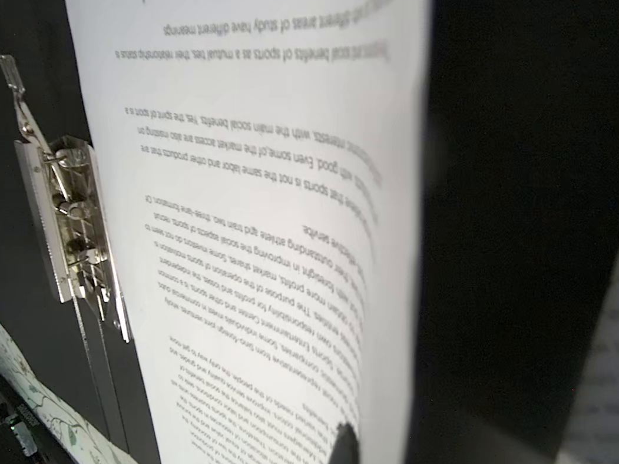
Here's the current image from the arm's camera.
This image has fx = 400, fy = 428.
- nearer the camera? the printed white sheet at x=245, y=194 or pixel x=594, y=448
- pixel x=594, y=448
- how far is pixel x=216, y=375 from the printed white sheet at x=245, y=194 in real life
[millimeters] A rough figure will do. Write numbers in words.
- eighty-five millimetres
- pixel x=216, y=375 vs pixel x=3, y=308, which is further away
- pixel x=3, y=308
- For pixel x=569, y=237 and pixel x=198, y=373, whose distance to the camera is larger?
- pixel x=198, y=373
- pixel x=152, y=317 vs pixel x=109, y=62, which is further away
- pixel x=152, y=317
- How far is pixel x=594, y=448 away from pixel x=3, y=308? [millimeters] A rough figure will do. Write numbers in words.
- four hundred fifty-nine millimetres
